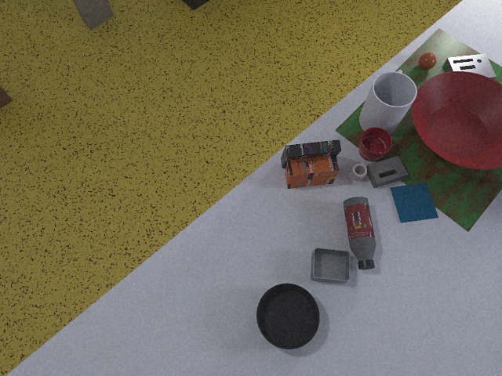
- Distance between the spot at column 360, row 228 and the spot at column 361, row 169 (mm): 150 millimeters
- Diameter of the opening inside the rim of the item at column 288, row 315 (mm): 110 millimeters
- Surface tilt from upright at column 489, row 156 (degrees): 44°
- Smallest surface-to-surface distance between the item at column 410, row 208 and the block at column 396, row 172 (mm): 9 millimeters
